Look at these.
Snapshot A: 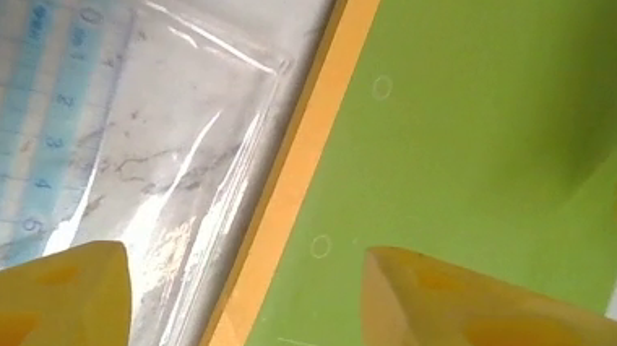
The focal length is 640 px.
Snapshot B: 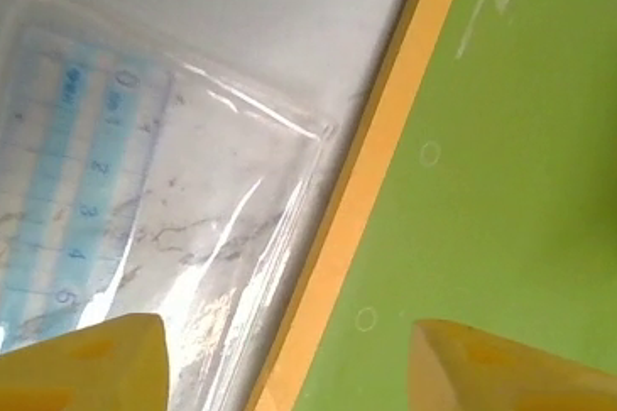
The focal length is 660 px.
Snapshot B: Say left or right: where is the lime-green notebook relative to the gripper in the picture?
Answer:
right
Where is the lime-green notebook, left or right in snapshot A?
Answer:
right
